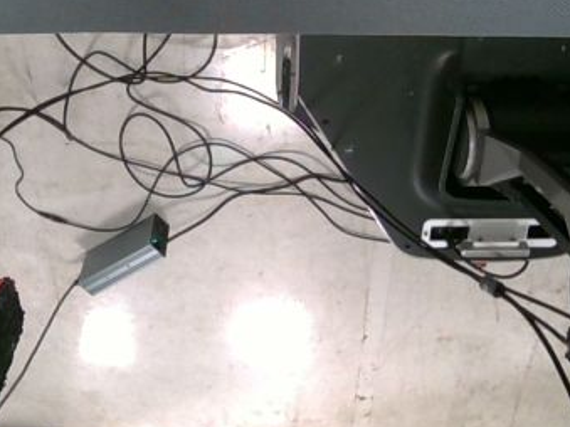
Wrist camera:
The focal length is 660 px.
Kindly provide the distance between the surface at column 137, row 350 and the surface at column 458, row 412. Answer in a sentence.
Measured point to point, the surface at column 137, row 350 and the surface at column 458, row 412 are 0.94 m apart.
What is the direct line distance between the surface at column 375, row 106 and the surface at column 26, row 51? Answer in a sentence.
Measured in 3D, the distance from the surface at column 375, row 106 to the surface at column 26, row 51 is 0.66 m.
Camera-to-surface at column 375, row 106 range? Answer in a sentence.
The depth of the surface at column 375, row 106 is 0.91 m.
